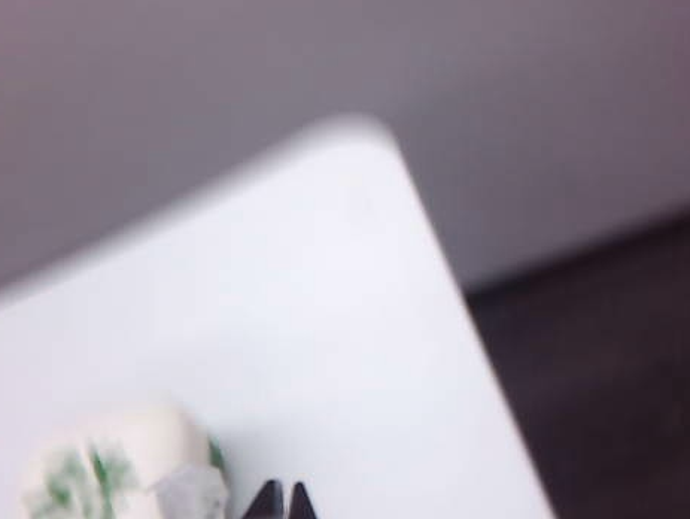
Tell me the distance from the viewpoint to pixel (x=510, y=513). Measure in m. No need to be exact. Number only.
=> 0.29
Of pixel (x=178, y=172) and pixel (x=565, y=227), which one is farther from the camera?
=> pixel (x=565, y=227)
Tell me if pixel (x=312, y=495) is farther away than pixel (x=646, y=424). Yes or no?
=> no
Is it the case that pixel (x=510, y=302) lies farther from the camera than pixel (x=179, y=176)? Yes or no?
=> yes
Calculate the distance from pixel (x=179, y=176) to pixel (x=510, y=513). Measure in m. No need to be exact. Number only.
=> 0.69
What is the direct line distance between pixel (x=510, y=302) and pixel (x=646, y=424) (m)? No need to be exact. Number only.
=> 0.30
